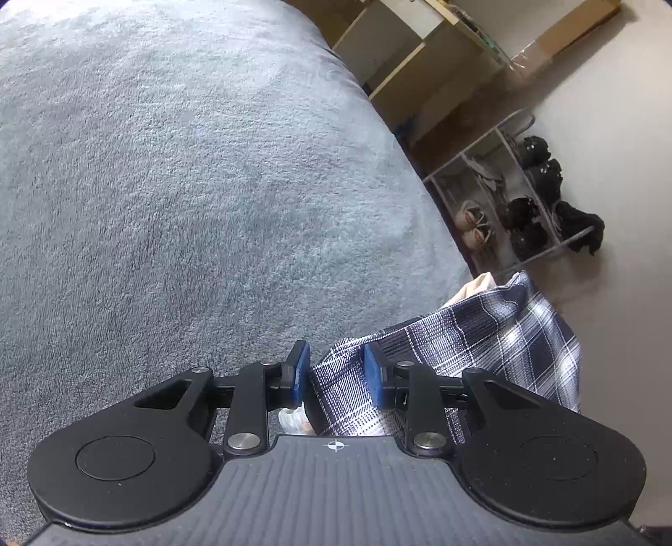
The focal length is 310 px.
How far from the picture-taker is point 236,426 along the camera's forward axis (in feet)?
0.218

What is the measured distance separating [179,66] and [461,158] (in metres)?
1.043

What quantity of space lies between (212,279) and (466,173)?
45.01 inches

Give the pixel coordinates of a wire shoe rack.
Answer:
[504,202]

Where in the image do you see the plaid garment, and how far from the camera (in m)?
(483,336), 0.208 m

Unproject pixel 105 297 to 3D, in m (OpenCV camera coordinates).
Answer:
(-0.145, 0.014, 0.157)

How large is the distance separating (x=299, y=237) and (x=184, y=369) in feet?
0.464

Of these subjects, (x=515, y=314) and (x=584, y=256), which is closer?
(x=515, y=314)

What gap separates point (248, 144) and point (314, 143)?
83 millimetres

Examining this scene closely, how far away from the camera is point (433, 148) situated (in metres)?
1.162

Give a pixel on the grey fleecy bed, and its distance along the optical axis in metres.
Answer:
[167, 188], 0.205 metres

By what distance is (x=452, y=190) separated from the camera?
1.160 m

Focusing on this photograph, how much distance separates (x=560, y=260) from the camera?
3.294 feet

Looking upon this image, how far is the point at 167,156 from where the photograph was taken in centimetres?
21.4

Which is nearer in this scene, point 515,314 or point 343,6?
point 515,314

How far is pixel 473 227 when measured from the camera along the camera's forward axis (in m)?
1.067

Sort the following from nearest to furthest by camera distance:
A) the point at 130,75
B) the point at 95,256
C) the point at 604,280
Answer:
1. the point at 95,256
2. the point at 130,75
3. the point at 604,280

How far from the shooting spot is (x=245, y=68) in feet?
1.001

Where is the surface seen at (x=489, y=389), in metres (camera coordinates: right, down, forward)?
(0.047, 0.035, 0.082)

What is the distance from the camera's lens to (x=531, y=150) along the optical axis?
0.800 meters
